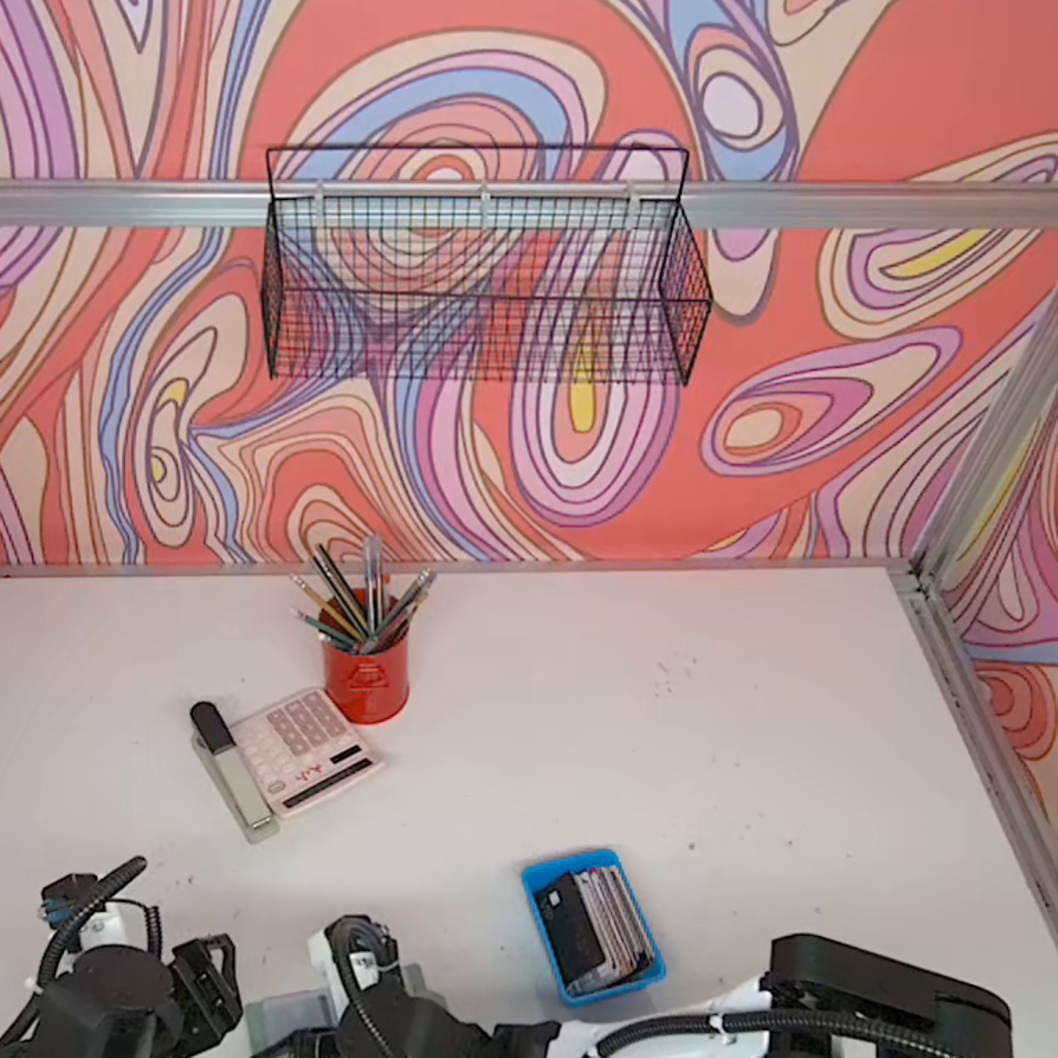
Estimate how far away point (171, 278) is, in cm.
100.8
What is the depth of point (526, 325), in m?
1.053
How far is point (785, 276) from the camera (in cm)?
101.5
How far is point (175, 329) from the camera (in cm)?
104.9
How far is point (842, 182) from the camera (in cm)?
94.6
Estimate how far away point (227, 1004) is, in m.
0.697
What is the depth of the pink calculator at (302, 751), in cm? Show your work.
Physical span: about 11.7 cm
Endpoints: (252, 776), (352, 726)
Apparent span = sqrt((352 - 252)^2 + (776 - 726)^2) = 112 px
Focal length: about 1020 px
Distance = focal length * physical span / apparent span = 1020 * 11.7 / 112 = 106.6 cm
